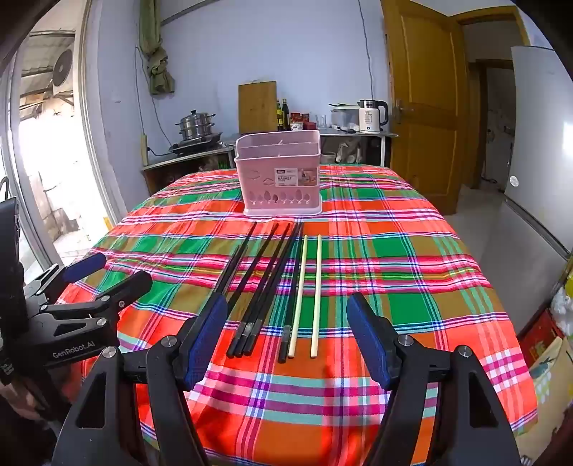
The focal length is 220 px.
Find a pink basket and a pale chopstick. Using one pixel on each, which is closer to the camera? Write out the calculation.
Pink basket: at (277, 165), depth ≈ 35.1 cm
Pale chopstick: at (305, 243), depth ≈ 31.3 cm
Depths: 31.3 < 35.1
Closer: pale chopstick
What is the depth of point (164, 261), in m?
0.312
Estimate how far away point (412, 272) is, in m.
0.244
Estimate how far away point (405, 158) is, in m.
1.437
